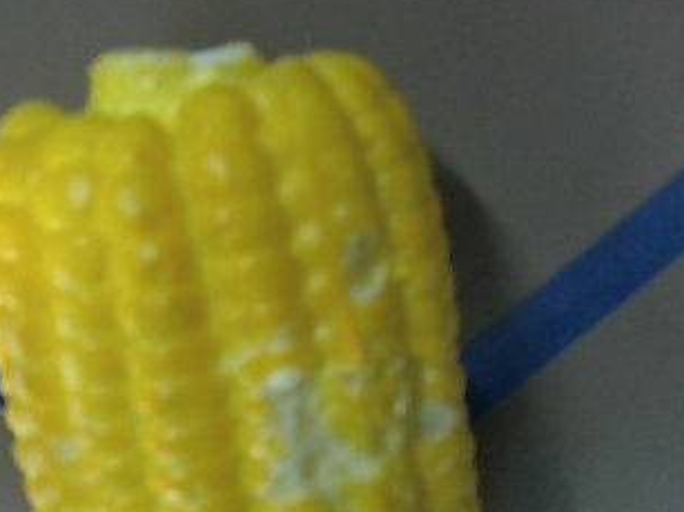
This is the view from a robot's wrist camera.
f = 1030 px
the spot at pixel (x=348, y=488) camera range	10.1 centimetres.
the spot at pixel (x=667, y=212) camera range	15.1 centimetres.
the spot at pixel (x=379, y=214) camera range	10.0 centimetres.
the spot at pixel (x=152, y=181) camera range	9.5 centimetres.
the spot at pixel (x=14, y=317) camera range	10.1 centimetres.
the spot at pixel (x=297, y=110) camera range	9.8 centimetres.
